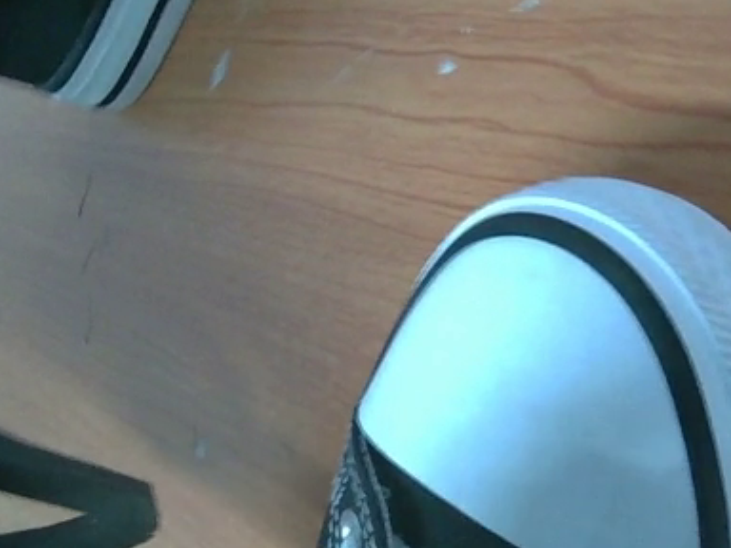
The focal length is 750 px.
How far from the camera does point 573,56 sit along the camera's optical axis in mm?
157

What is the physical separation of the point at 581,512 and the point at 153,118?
231mm

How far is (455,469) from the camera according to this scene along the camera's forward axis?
4.52 inches

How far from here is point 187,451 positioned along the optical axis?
24.3 cm

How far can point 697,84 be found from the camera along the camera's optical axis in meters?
0.136

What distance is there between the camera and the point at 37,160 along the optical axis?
1.186 feet

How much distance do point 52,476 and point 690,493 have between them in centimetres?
15.2

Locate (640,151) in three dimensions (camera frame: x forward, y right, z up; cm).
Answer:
(14.2, 5.3, 2.4)

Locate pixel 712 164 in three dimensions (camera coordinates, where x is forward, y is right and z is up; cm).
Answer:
(13.1, 6.3, 2.0)

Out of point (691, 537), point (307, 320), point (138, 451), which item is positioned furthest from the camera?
point (138, 451)

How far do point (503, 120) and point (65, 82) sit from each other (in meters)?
0.180

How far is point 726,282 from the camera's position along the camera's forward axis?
99 millimetres

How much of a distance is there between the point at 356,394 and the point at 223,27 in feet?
0.452

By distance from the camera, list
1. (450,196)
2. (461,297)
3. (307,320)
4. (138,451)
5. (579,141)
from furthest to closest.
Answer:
(138,451), (307,320), (450,196), (579,141), (461,297)

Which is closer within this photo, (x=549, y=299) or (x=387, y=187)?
(x=549, y=299)

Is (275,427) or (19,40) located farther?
(19,40)

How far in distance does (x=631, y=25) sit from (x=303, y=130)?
101mm

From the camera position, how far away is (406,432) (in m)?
0.122

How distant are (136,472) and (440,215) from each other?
155 mm

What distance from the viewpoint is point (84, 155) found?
325 mm

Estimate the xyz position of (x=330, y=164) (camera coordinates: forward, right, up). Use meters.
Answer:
(0.210, -0.009, 0.029)

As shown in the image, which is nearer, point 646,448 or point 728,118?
point 646,448

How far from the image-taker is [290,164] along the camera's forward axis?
223mm
